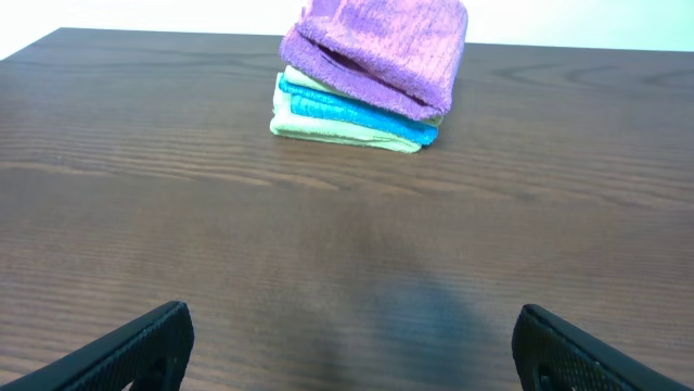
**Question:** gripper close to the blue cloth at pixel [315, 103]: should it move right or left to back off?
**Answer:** right

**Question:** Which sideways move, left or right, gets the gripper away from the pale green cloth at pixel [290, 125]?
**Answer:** right

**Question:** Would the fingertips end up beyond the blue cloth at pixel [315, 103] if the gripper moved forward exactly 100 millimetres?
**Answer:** No

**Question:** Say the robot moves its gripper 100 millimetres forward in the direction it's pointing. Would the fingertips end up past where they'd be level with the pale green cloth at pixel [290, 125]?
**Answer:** No

